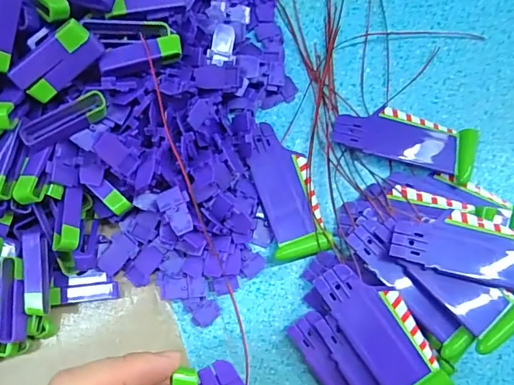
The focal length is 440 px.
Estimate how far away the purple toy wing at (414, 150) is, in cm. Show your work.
Edge pixels: (335, 118), (474, 160)
Actual span ≈ 9.3 cm
Span in the image = √((474 - 335)² + (160 - 118)²) = 145 px
Depth = focal length · actual span / span in the image = 440 · 9.3 / 145 = 28.2 cm
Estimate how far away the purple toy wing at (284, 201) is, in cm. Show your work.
Edge pixels: (266, 123), (302, 258)
Actual span ≈ 8.8 cm
Span in the image = √((302 - 266)² + (258 - 123)²) = 140 px
Depth = focal length · actual span / span in the image = 440 · 8.8 / 140 = 27.7 cm
